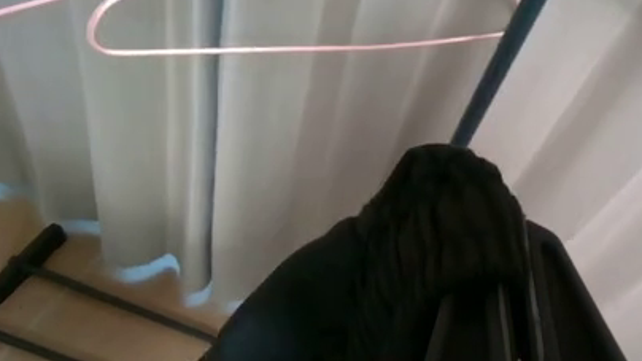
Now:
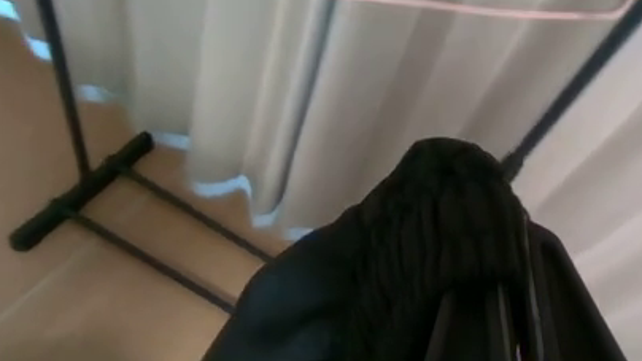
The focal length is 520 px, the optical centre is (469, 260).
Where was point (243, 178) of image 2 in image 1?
[170, 257]
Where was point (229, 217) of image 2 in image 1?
[159, 300]
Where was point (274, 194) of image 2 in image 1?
[202, 270]
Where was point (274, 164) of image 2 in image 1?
[193, 239]
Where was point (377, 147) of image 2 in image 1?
[299, 203]
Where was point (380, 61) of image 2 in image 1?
[283, 115]
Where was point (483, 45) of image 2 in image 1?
[385, 83]
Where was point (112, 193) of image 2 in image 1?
[21, 297]
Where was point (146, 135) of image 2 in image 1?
[56, 228]
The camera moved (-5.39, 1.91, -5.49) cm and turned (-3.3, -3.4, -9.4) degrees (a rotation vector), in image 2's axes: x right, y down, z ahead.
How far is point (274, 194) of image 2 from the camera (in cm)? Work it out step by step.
In image 1: (202, 270)
Lens distortion: small
With the camera's turn undone = (202, 270) rotated by (3.3, 3.4, 9.4) degrees = (243, 200)
Shift in x = 243 - 274 = -31 px
Pixels from centre = 243 - 469 = -226 px
Depth = (focal length * move right - pixels from centre * move ahead) / shift = (520 * (-5.39) - (-226) * (-5.49)) / (-31) = (-2802.8 - 1240.74) / (-31) = -4043.54 / (-31) = 130.4 cm
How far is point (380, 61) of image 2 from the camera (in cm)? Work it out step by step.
In image 1: (283, 115)
Lens distortion: small
With the camera's turn undone = (283, 115) rotated by (3.3, 3.4, 9.4) degrees = (342, 59)
Shift in x = 342 - 380 = -38 px
Pixels from centre = 342 - 469 = -127 px
Depth = (focal length * move right - pixels from centre * move ahead) / shift = (520 * (-5.39) - (-127) * (-5.49)) / (-38) = (-2802.8 - 697.23) / (-38) = -3500.03 / (-38) = 92.1 cm
